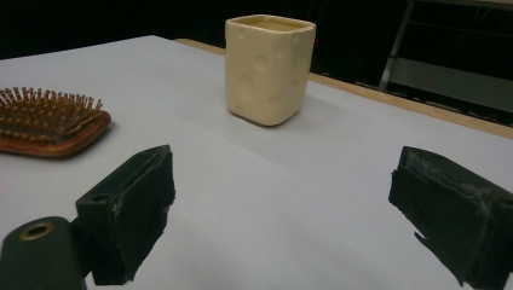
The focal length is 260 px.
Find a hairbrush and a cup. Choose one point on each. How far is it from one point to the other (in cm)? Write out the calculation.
Hairbrush: at (51, 123), depth ≈ 24.7 cm
Cup: at (270, 68), depth ≈ 27.0 cm
Offset in the image plane ≈ 21.7 cm
Depth offset = 27.0 - 24.7 = 2.3 cm
Total distance = √(offset in the image plane² + depth offset²) = √(21.7² + 2.3²) = 21.8 cm
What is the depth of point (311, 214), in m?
0.210
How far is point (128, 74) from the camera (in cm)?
43.3
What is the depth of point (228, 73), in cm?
30.4
